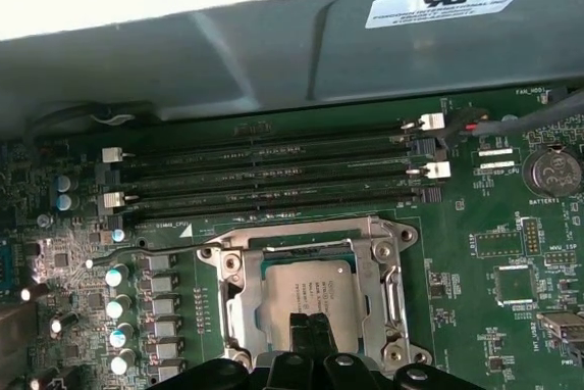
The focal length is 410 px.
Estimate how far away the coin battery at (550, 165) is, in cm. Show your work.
Actual size ≈ 2.2 cm
Opposite edges: (547, 147), (557, 197)
Size in pixels = √((557 − 547)² + (197 − 147)²) = 51 px
Depth = focal length × actual size ÷ size in pixels = 410 × 2.2 ÷ 51 = 17.7 cm
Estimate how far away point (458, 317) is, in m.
0.182
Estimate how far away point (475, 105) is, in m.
0.186
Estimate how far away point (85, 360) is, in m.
0.198
